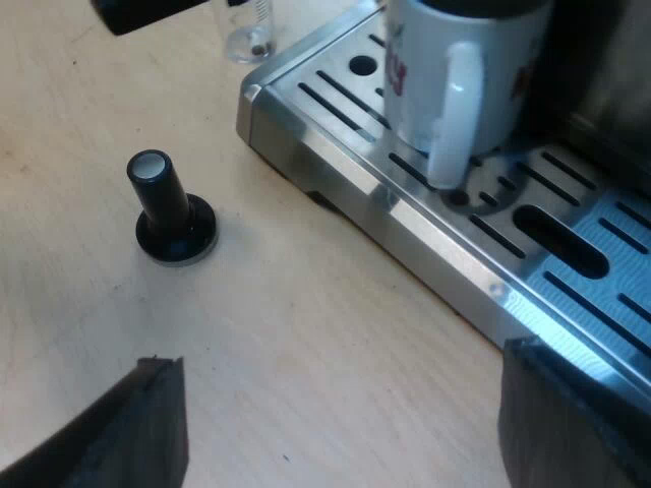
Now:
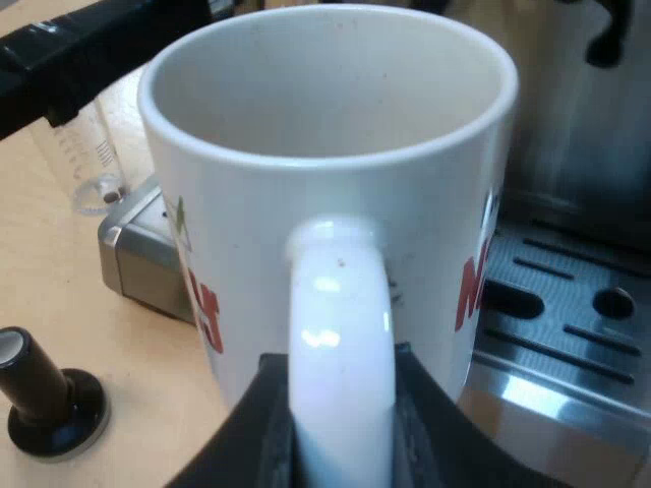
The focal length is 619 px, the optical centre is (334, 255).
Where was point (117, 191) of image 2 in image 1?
[264, 46]
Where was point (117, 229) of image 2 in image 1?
[258, 87]
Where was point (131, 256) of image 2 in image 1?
[263, 115]
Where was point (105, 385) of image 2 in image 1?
[218, 217]
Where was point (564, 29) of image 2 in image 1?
out of view
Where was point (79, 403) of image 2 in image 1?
[195, 225]
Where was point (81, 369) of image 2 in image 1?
[202, 198]
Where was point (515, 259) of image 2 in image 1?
[602, 216]
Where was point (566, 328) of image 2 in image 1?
[621, 292]
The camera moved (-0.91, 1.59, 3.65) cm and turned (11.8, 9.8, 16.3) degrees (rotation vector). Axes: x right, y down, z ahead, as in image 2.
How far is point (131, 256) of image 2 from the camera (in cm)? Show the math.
In image 1: (263, 115)
Lens distortion: small
Corrected for the turn = (263, 115) rotated by (-11.8, -9.8, -16.3) degrees = (137, 282)
Parallax in y = 282 - 256 = 26 px
Pixels from centre = 282 - 255 = 27 px
Depth = (focal length * move down - pixels from centre * move ahead) / parallax = (619 * 1.59 - 27 * 3.65) / 26 = (984.21 - 98.55) / 26 = 885.66 / 26 = 34.1 cm
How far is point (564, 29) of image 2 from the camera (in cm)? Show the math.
In image 1: out of view, so can't triangulate
Depth by eye: about 27.3 cm
